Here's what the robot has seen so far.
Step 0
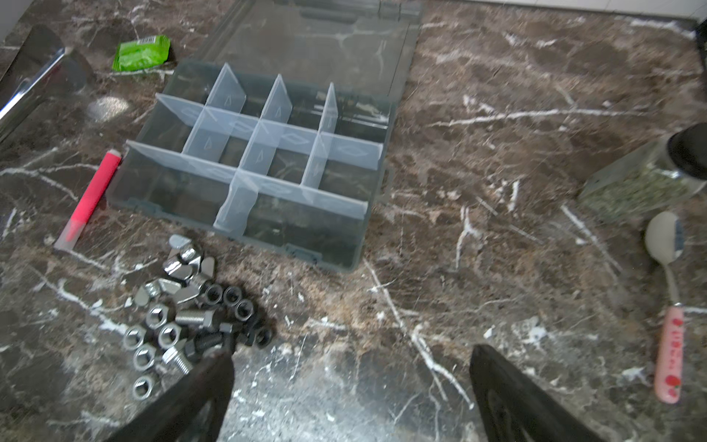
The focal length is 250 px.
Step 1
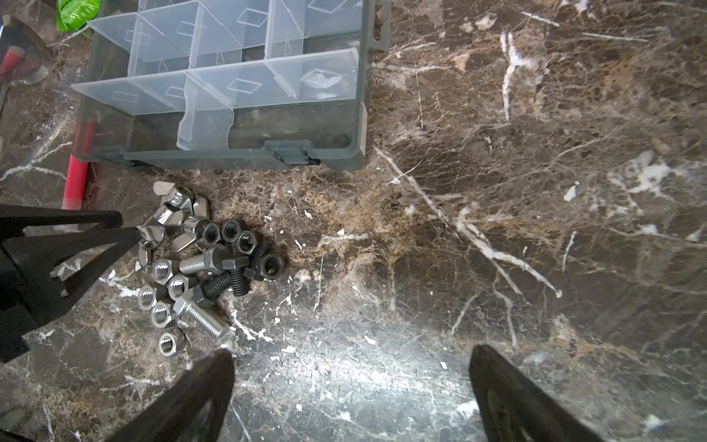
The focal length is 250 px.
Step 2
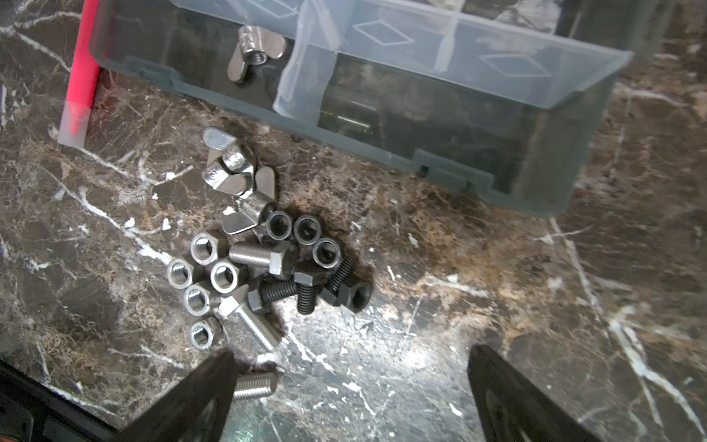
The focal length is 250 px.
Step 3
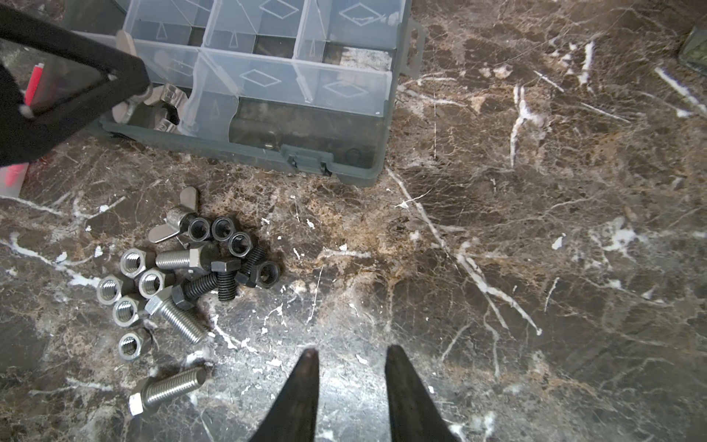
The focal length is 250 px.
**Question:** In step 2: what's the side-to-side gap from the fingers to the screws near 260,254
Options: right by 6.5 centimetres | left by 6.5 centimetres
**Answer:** left by 6.5 centimetres

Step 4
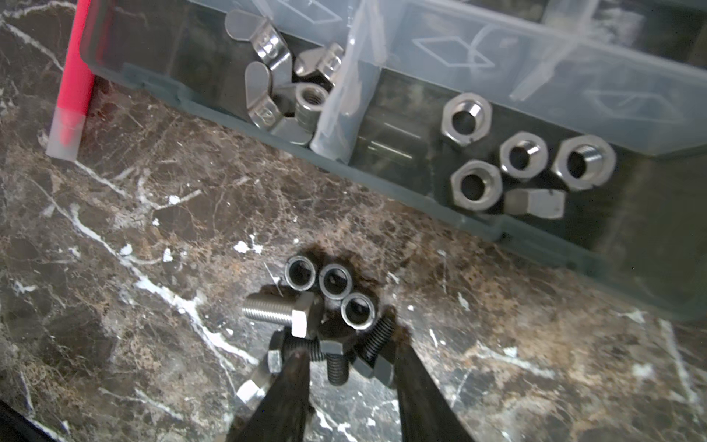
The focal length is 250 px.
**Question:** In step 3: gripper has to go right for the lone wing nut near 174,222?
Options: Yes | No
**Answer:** No

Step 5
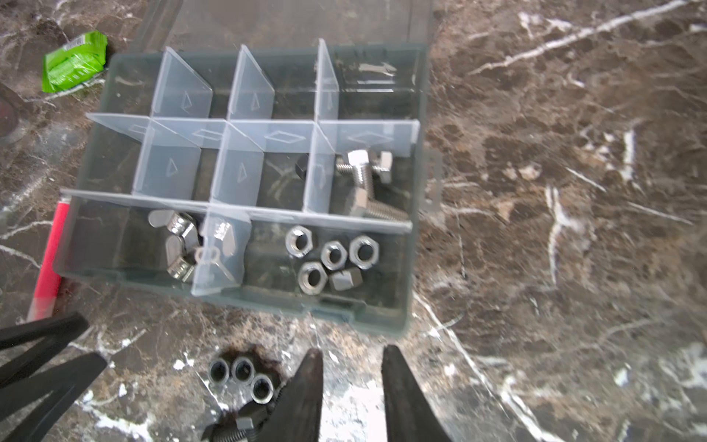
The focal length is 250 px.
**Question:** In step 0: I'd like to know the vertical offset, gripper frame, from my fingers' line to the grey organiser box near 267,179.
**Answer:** up by 0.3 centimetres

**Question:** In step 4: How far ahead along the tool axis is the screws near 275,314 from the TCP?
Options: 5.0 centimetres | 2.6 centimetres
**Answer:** 5.0 centimetres

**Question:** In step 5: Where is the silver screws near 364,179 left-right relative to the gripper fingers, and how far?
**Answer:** right by 1.0 centimetres

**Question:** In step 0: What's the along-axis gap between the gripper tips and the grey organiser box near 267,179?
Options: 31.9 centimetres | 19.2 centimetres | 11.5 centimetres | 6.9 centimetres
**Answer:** 19.2 centimetres

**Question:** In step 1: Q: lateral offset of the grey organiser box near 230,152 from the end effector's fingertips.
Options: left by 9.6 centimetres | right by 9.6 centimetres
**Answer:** left by 9.6 centimetres

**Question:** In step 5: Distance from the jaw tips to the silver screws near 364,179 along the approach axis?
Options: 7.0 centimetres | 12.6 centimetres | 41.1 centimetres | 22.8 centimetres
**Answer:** 12.6 centimetres

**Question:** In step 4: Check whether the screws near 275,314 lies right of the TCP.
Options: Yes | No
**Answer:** No

